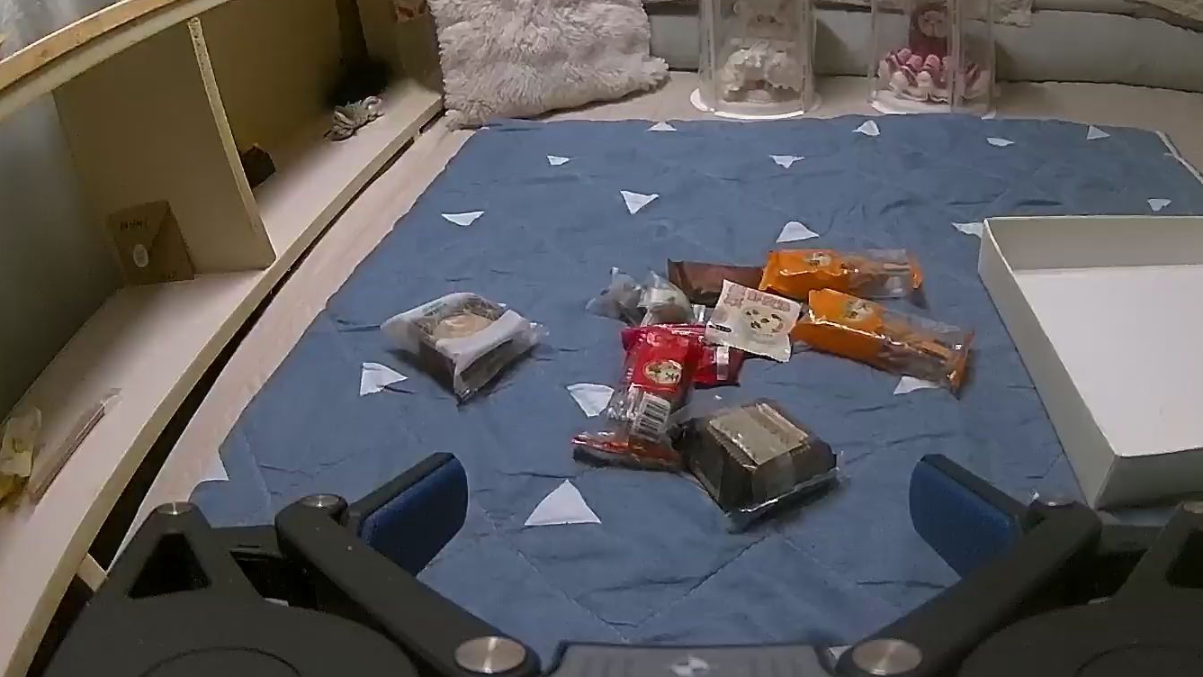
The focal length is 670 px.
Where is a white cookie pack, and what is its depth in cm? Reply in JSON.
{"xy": [754, 318], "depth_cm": 50.1}
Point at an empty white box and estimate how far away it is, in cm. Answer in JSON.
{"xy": [1168, 331], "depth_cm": 45.2}
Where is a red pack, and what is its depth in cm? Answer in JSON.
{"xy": [655, 376], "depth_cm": 41.6}
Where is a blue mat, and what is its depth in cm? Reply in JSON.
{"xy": [781, 187], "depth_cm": 69.7}
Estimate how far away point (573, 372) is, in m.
0.455
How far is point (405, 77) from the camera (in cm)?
104.8
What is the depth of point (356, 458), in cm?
37.1
